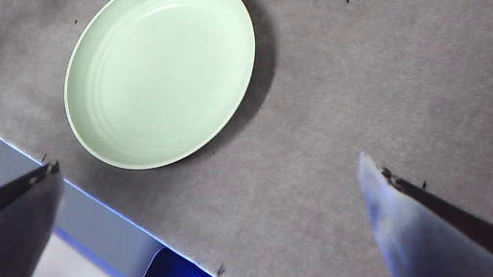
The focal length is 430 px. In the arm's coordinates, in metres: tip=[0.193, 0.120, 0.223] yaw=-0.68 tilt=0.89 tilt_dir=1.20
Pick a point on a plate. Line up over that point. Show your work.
Plate: pixel (161, 66)
Spot straight below the gripper: (314, 251)
Gap right in the picture ~ -0.130 m
Gap up in the picture ~ 0.172 m
Picture right, in the arm's axes = (cos(yaw), sin(yaw)) = (cos(-0.68), sin(-0.68)) = (0.778, -0.629)
Picture up, in the arm's axes = (-sin(yaw), cos(yaw)) = (0.629, 0.778)
Move = gap right * picture right + gap up * picture up = -0.130 * (0.778, -0.629) + 0.172 * (0.629, 0.778) = (0.007, 0.216) m
Goal = tip + move = (0.193, 0.120) + (0.007, 0.216) = (0.200, 0.336) m
Distance to move = sqrt(0.007**2 + 0.216**2) = 0.216 m
Lined up before moving (within 0.02 m)? 0.216 >= 0.02, so no
